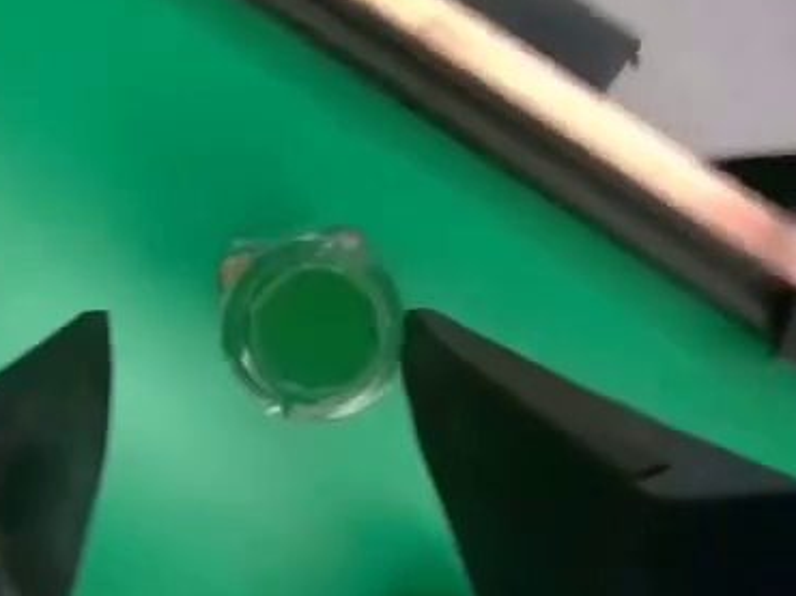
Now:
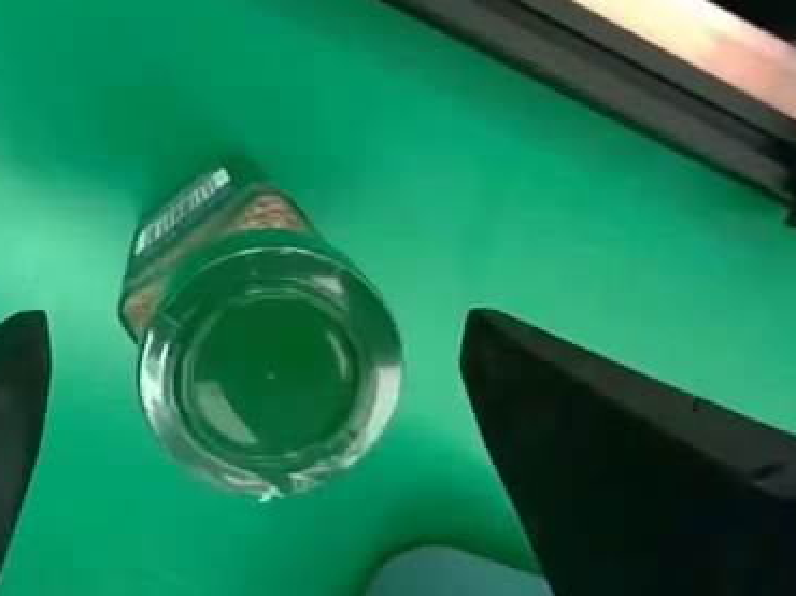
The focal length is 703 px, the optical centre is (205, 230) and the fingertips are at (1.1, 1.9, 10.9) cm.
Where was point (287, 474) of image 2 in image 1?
[293, 402]
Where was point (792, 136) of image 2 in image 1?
[773, 287]
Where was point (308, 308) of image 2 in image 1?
[345, 285]
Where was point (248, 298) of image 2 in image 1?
[303, 269]
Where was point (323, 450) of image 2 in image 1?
[327, 392]
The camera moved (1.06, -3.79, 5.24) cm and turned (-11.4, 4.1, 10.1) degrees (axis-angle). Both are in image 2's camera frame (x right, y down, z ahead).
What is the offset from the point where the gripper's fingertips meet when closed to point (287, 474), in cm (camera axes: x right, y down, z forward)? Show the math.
Match in image 1: (293, 402)
Lens distortion: small
Corrected for the turn = (293, 402) rotated by (11.4, -4.1, -10.1) degrees = (256, 246)
Parallax in y = 246 - 474 = -228 px
Pixels from centre = 246 - 230 = 16 px
Depth = (focal length * move down - pixels from centre * move ahead) / parallax = (703 * (-3.79) - 16 * 5.24) / (-228) = (-2664.37 - 83.84) / (-228) = -2748.21 / (-228) = 12.1 cm
Right of the camera = (x - centre x) * depth / focal length = (287 - 205) * 12.1 / 703 = 1.4 cm
Down from the camera = (y - centre y) * depth / focal length = (474 - 230) * 12.1 / 703 = 4.2 cm
From the fingertips = (right, down, depth) - fingertips = (1.4, 4.2, 12.1) - (1.1, 1.9, 10.9) = (0.3, 2.3, 1.2) cm
If I closed now, would that point be between the fingertips? no
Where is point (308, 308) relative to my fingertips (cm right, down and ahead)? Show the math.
Match in image 1: (345, 285)
Lens distortion: small
Corrected for the turn = (345, 285) rotated by (11.4, -4.1, -10.1) degrees = (289, 124)
Parallax in y = 124 - 308 = -184 px
Pixels from centre = 124 - 230 = -106 px
Depth = (focal length * move down - pixels from centre * move ahead) / parallax = (703 * (-3.79) - (-106) * 5.24) / (-184) = (-2664.37 - (-555.44)) / (-184) = -2108.93 / (-184) = 11.5 cm
Right of the camera = (x - centre x) * depth / focal length = (308 - 205) * 11.5 / 703 = 1.7 cm
Down from the camera = (y - centre y) * depth / focal length = (308 - 230) * 11.5 / 703 = 1.3 cm
From the fingertips = (right, down, depth) - fingertips = (1.7, 1.3, 11.5) - (1.1, 1.9, 10.9) = (0.6, -0.6, 0.6) cm
If I closed now, would that point be between the fingertips? maybe
